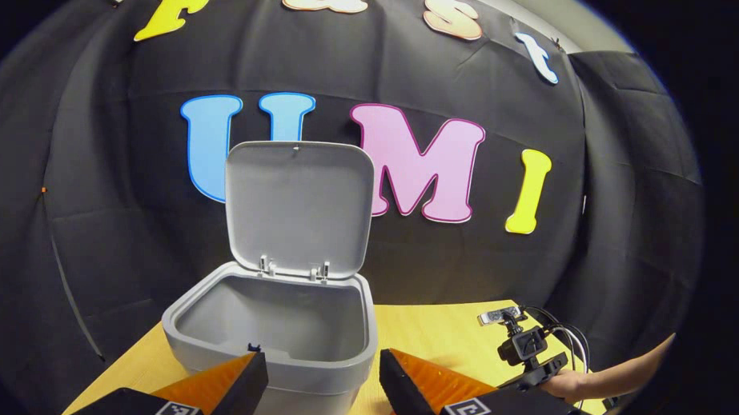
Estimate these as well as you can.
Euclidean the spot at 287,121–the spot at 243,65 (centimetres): 20.8
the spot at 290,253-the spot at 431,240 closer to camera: spot at 290,253
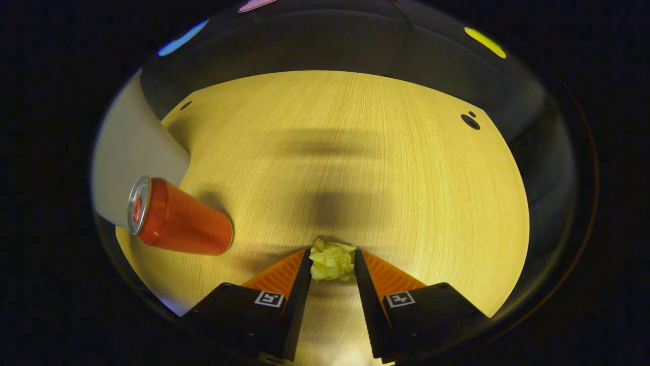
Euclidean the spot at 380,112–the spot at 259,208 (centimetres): 24.9
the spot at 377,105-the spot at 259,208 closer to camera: spot at 259,208
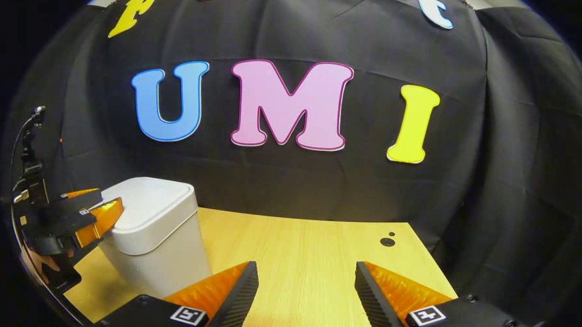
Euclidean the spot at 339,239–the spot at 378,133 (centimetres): 43.0
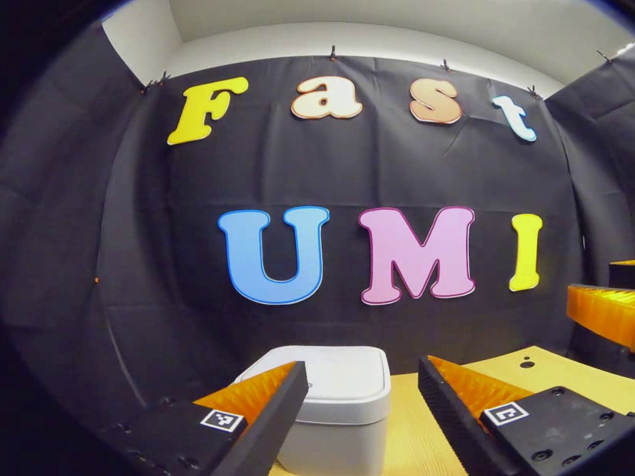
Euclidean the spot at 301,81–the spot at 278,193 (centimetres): 47.5
